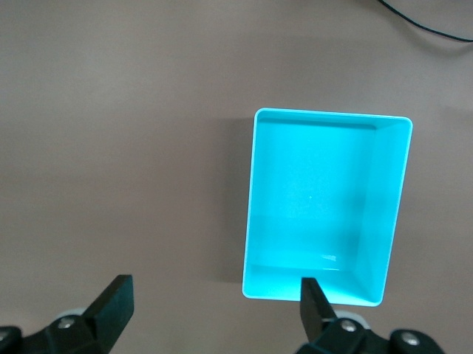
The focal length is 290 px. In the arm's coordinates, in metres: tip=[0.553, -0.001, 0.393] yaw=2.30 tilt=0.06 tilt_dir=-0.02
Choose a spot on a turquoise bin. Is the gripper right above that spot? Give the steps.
Turquoise bin: pixel (327, 169)
Going straight down, the gripper lands at: (238, 176)
Offset right in the image ≈ 0.171 m
Offset up in the image ≈ 0.010 m
Image right, in the arm's axes = (cos(yaw), sin(yaw)) = (cos(2.30), sin(2.30)) = (-0.666, 0.746)
Image up, in the arm's axes = (-sin(yaw), cos(yaw)) = (-0.746, -0.666)
Move = offset right × image right + offset up × image up = 0.171 × (-0.666, 0.746) + 0.010 × (-0.746, -0.666) = (-0.121, 0.121) m
Target = tip + move = (0.553, -0.001) + (-0.121, 0.121) = (0.432, 0.120) m
Distance to move = √((-0.121)² + 0.121²) = 0.171 m
Lined up (within 0.02 m)? 0.171 ≥ 0.02, so no
